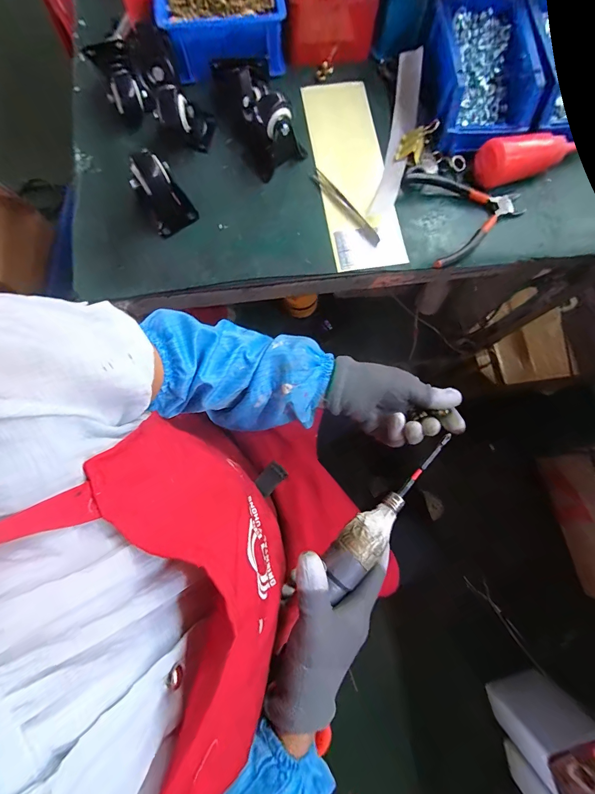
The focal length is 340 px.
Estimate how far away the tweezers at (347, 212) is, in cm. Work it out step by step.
Edge pixels: (314, 172), (378, 243)
True span parallel to the image plane: about 11.7 cm
Span in pixels = sqrt((378 - 314)^2 + (243 - 172)^2) = 96 px
Distance = focal length * true span / span in pixels = 340 * 11.7 / 96 = 41.4 cm
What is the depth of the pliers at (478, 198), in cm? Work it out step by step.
Edge pixels: (405, 176), (523, 212)
True span parallel to the image plane: about 14.8 cm
Span in pixels = sqrt((523 - 405)^2 + (212 - 176)^2) = 123 px
Distance = focal length * true span / span in pixels = 340 * 14.8 / 123 = 40.9 cm
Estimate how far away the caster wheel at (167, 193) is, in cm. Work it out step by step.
Edge pixels: (132, 153), (182, 230)
True span parallel to the image plane: about 10.1 cm
Span in pixels = sqrt((182 - 132)^2 + (230 - 153)^2) = 92 px
Distance = focal length * true span / span in pixels = 340 * 10.1 / 92 = 37.3 cm
